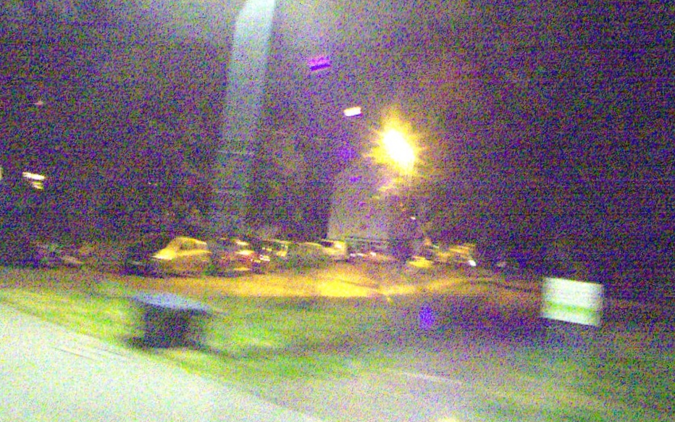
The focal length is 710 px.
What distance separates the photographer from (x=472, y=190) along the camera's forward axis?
1664 inches

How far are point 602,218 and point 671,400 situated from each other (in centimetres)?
1481

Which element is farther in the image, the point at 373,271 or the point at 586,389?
the point at 373,271

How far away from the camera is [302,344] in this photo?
10.6m

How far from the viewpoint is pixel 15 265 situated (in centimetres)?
2212

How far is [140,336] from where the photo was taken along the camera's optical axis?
9.56m

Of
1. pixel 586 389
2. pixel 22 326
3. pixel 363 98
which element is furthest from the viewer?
pixel 22 326

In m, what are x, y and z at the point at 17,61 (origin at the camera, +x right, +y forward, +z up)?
(-12.72, 29.75, 5.66)

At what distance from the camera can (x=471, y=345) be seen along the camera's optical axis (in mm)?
12820

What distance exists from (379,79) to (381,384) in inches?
223

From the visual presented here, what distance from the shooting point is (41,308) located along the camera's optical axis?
38.0 ft

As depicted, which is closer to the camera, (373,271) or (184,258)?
(373,271)

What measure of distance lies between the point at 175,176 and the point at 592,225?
1812 centimetres

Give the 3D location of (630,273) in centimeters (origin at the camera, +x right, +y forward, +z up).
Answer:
(945, 2243, -192)

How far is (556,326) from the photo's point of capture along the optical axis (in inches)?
631

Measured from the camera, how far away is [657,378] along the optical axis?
10945mm

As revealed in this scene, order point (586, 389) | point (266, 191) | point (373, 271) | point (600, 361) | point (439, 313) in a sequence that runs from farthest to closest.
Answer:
point (266, 191)
point (373, 271)
point (439, 313)
point (600, 361)
point (586, 389)

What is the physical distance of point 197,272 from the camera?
89.9ft

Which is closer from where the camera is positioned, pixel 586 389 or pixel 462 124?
pixel 586 389

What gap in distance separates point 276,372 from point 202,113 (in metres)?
31.9

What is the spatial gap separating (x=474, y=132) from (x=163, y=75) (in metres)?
15.4

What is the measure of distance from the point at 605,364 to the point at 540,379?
2137mm

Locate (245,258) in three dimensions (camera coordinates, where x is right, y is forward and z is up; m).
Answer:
(-4.02, 31.65, -2.02)
